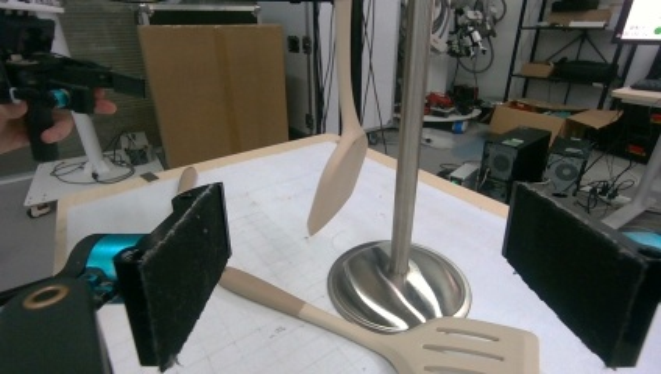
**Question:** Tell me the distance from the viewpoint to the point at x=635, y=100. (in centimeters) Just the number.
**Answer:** 121.1

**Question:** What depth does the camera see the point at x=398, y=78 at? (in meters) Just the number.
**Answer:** 3.081

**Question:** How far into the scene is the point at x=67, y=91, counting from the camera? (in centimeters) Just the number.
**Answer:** 30.2

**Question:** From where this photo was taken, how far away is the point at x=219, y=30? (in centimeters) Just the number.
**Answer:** 176.8

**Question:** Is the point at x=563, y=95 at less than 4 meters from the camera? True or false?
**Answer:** True

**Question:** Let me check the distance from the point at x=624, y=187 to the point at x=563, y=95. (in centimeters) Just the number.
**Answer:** 127.1

